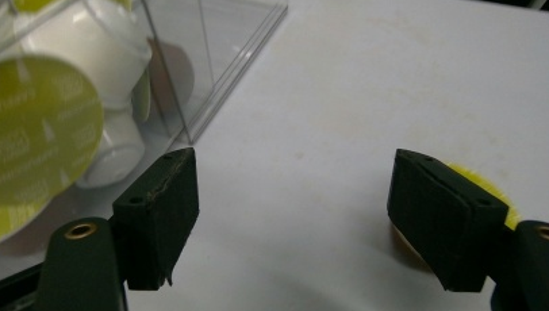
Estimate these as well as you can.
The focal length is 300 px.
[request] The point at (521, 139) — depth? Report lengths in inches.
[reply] 8.0
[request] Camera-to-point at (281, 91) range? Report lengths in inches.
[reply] 8.9
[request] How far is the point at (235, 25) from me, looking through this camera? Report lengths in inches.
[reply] 10.5
